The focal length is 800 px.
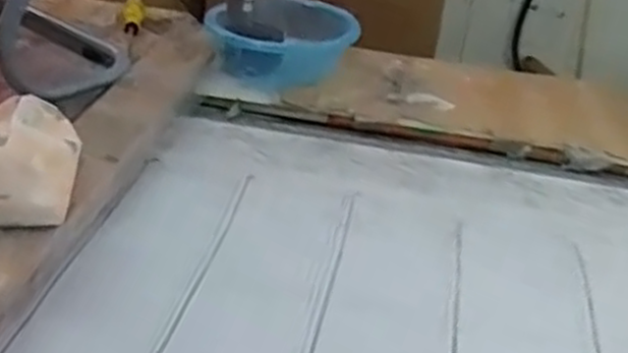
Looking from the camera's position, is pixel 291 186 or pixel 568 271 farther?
pixel 291 186

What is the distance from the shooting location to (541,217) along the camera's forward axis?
930 millimetres

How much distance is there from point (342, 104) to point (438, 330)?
42.1 cm

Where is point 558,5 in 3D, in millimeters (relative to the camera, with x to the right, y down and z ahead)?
(726, -509, 2333)

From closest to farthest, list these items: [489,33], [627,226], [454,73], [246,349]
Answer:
[246,349]
[627,226]
[454,73]
[489,33]

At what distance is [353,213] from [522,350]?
0.257m

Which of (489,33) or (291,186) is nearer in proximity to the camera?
(291,186)

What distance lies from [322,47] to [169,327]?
54.5 centimetres

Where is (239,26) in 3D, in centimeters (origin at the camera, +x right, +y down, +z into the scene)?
(-10.5, -21.3, 112.4)

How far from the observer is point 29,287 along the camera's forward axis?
0.730 meters

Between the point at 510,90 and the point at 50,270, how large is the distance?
2.480ft

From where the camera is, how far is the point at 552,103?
3.916 ft

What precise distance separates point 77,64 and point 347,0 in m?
1.048

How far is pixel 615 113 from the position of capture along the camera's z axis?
3.870 feet

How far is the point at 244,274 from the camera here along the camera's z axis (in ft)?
2.617

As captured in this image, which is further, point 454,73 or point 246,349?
point 454,73

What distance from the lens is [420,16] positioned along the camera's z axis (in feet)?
6.985

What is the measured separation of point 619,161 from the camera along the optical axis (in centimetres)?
102.5

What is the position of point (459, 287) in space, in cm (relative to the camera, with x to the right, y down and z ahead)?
(14.5, 11.0, 80.0)

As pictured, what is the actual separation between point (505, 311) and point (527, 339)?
0.136ft

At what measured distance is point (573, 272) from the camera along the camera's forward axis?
2.755 feet

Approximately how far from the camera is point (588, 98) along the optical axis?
121.9cm

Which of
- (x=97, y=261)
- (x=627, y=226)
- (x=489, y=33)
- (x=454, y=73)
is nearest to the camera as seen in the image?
(x=97, y=261)
